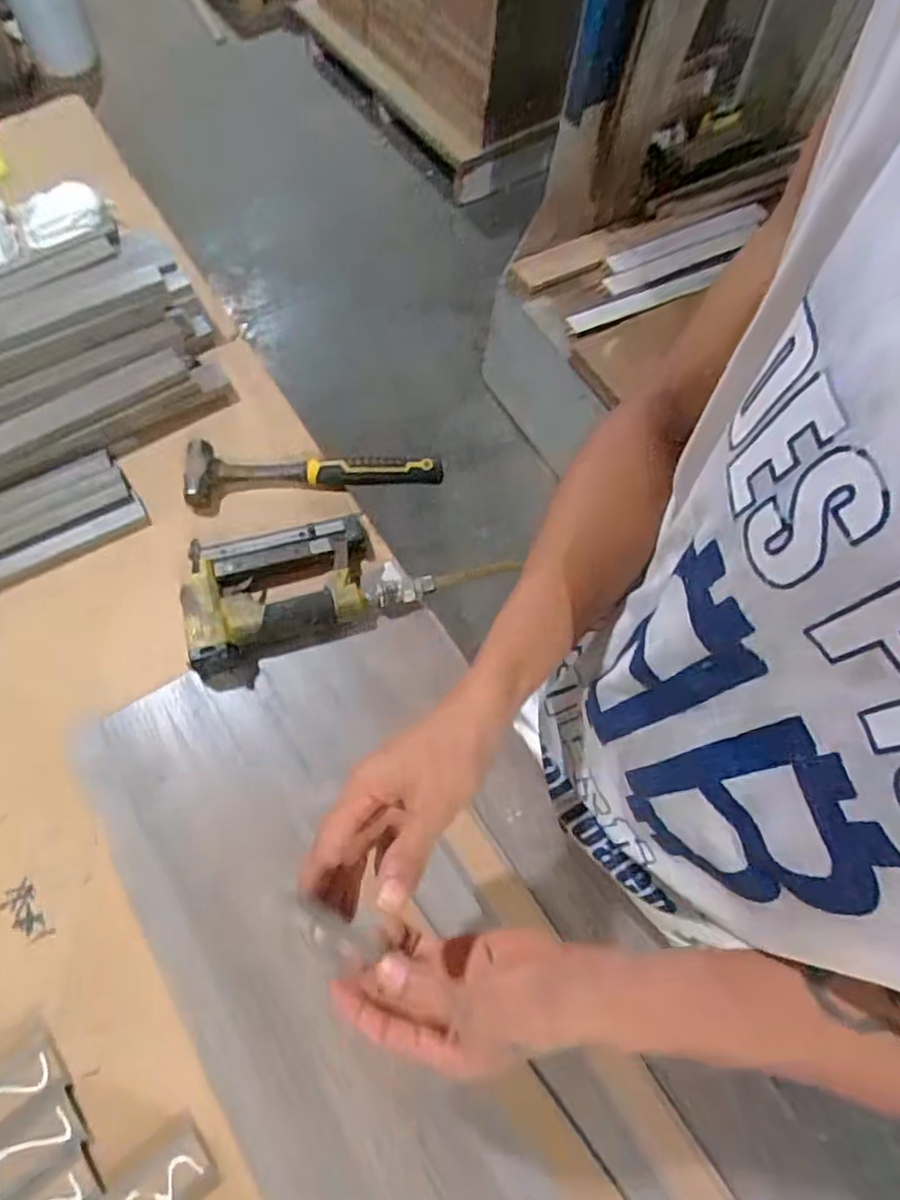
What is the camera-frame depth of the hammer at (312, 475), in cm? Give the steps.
Edges: (183, 462), (442, 483)
Actual size across the line of sight ≈ 28.3 cm
Apparent size = √((442 - 183)² + (483 - 462)²) = 260 px
Focal length ≈ 620 px
Depth = focal length × actual size / apparent size = 620 × 28.3 / 260 = 67.5 cm
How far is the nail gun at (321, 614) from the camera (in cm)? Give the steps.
Edges: (183, 629), (437, 584)
Actual size across the line of sight ≈ 25.6 cm
Apparent size = √((437 - 183)² + (629 - 584)²) = 258 px
Depth = focal length × actual size / apparent size = 620 × 25.6 / 258 = 61.5 cm
